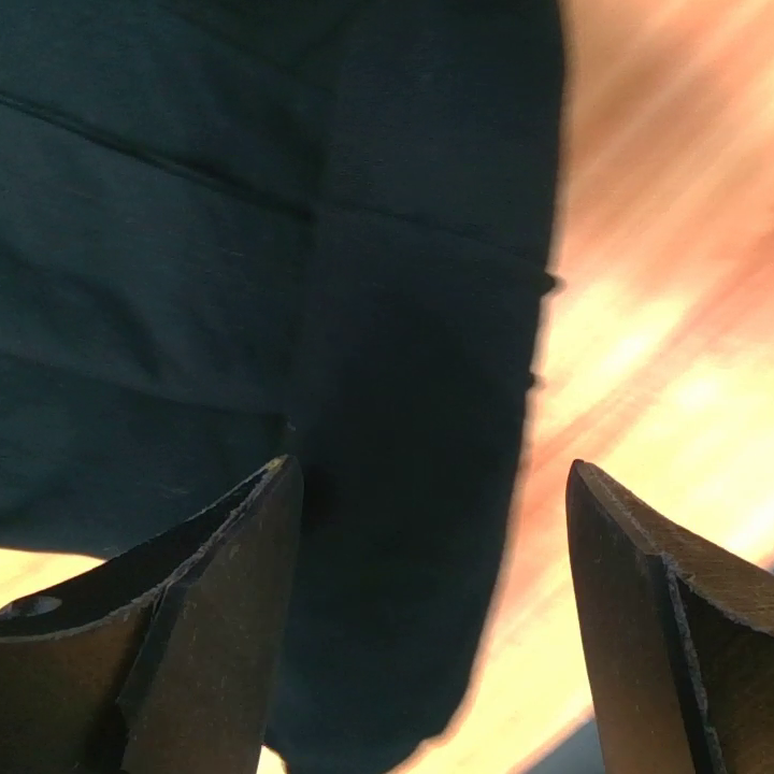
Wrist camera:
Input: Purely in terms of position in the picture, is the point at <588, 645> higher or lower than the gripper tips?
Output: lower
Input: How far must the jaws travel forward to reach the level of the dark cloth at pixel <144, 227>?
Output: ~74 millimetres
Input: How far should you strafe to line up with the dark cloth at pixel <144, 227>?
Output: 80 millimetres left
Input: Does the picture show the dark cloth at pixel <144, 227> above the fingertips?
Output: yes
